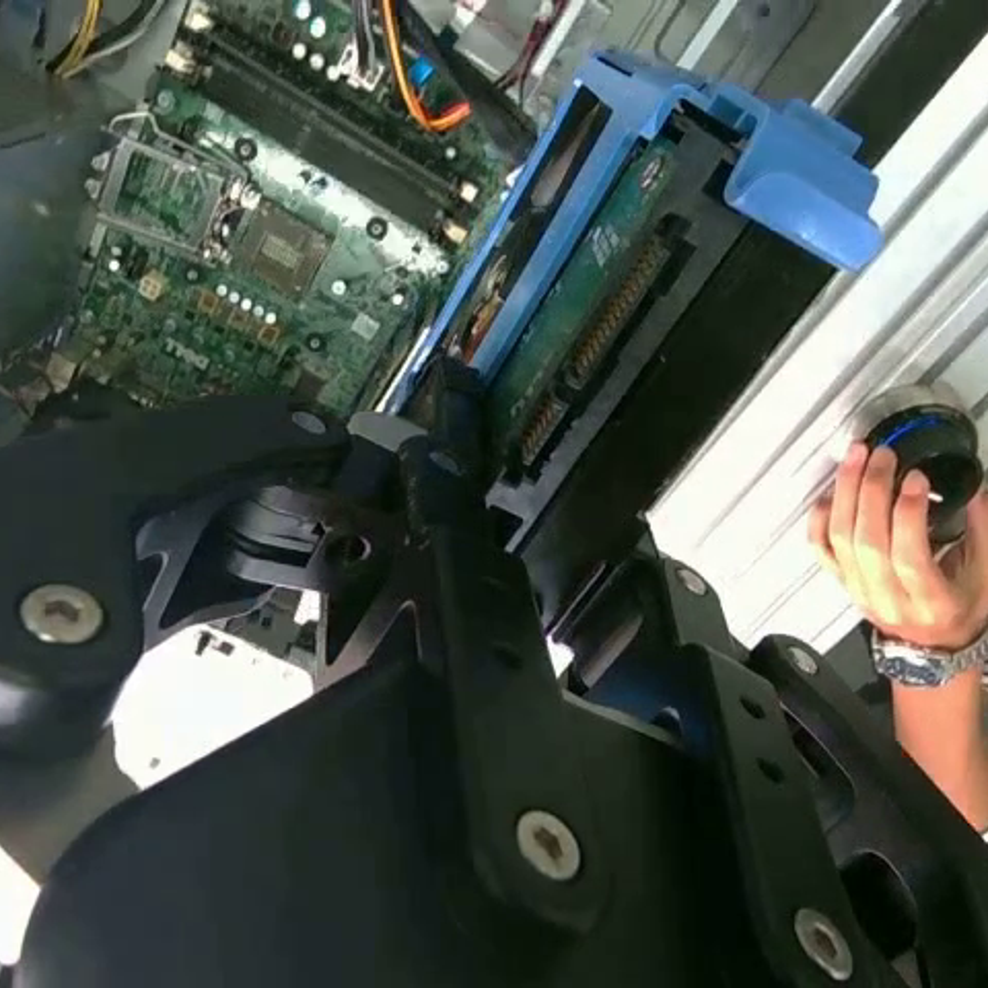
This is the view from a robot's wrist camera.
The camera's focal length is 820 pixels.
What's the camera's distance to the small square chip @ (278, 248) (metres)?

0.431 metres.

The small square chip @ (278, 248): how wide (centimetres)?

4.4 centimetres.

